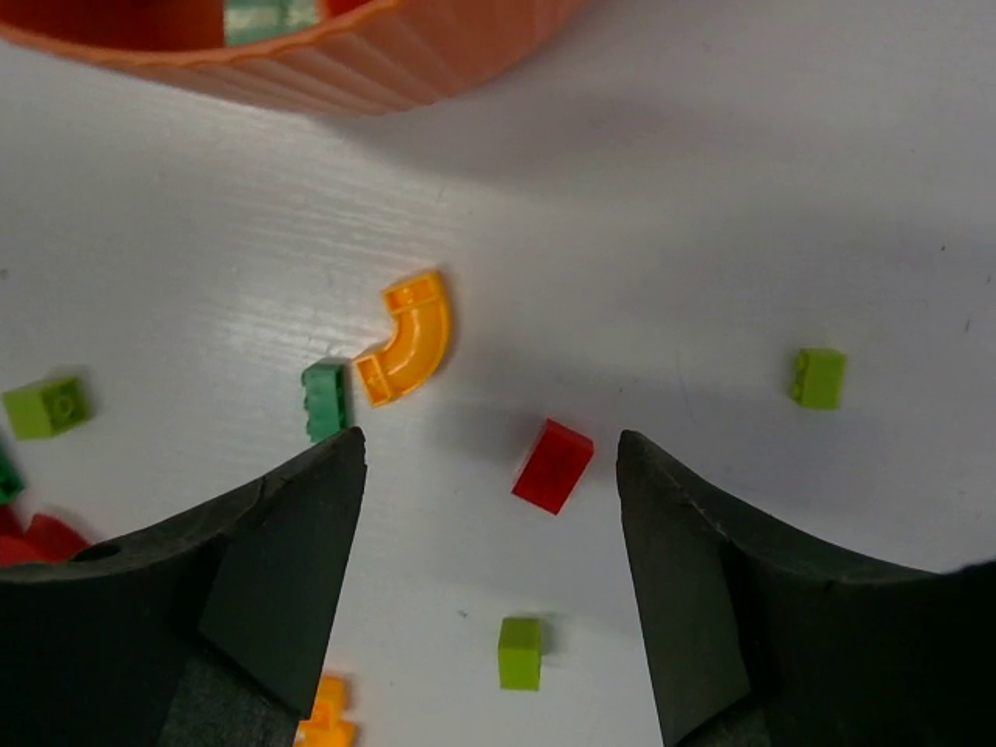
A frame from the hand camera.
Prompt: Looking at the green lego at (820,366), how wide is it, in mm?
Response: 12 mm

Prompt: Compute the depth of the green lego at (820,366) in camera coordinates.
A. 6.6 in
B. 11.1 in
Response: A. 6.6 in

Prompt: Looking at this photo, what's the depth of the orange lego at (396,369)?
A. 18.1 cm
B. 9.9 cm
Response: A. 18.1 cm

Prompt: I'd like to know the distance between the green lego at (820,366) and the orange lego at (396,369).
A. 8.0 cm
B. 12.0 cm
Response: B. 12.0 cm

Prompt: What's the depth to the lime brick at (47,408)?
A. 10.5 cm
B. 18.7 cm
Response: B. 18.7 cm

